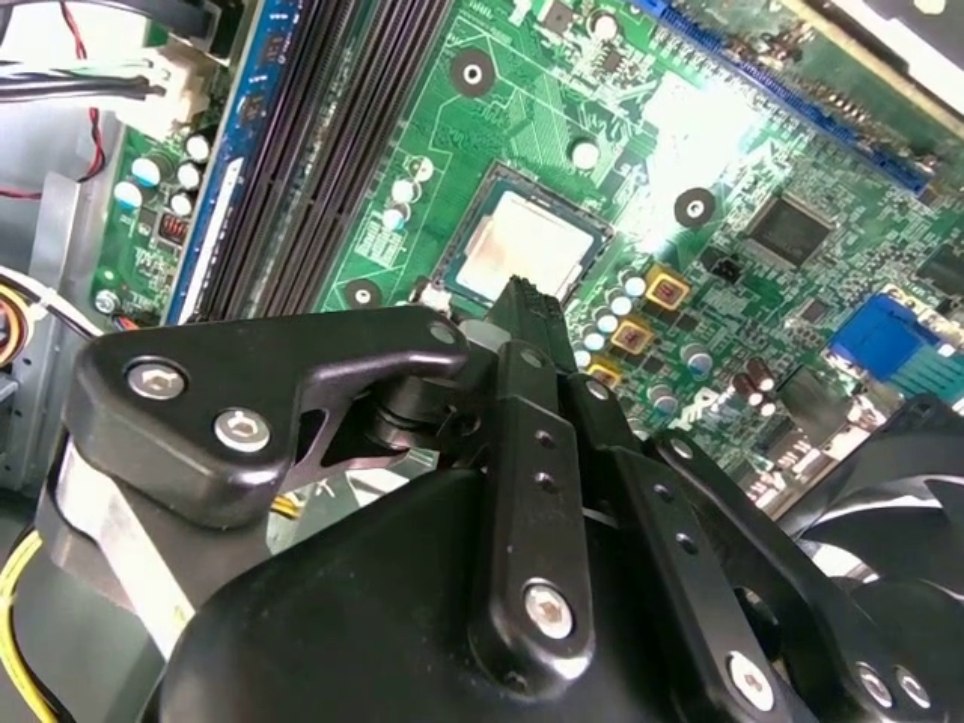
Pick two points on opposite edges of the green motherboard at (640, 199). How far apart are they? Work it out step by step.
Real size ~ 15.5 cm
Endpoints: (408, 110), (876, 291)
Apparent size = sqrt((876 - 408)**2 + (291 - 110)**2) = 502 px
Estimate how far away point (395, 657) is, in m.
0.06
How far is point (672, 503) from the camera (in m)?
0.09
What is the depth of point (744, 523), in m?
0.11
